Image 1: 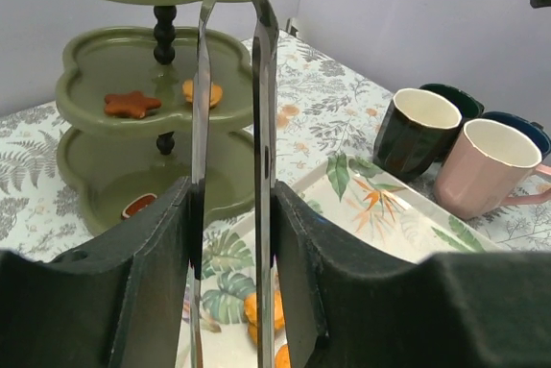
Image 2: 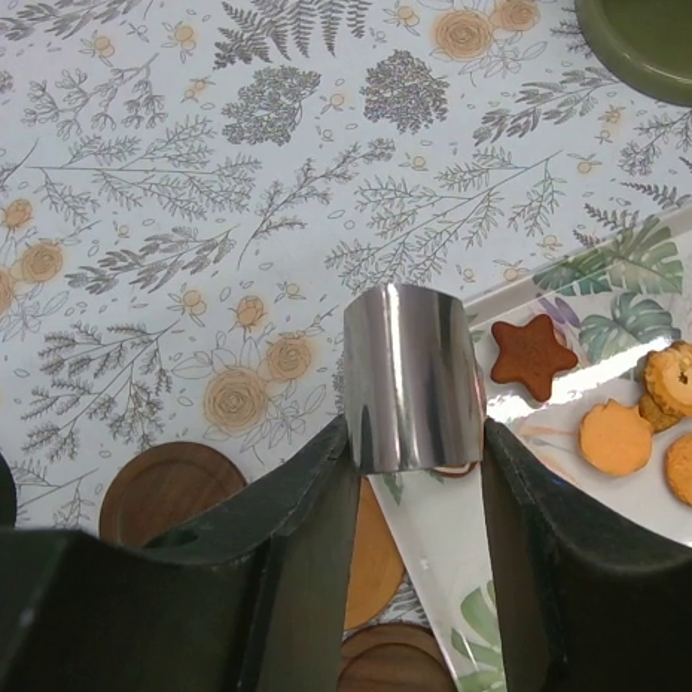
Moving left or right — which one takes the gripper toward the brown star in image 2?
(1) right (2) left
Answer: 1
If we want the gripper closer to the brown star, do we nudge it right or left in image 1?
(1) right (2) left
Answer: 2
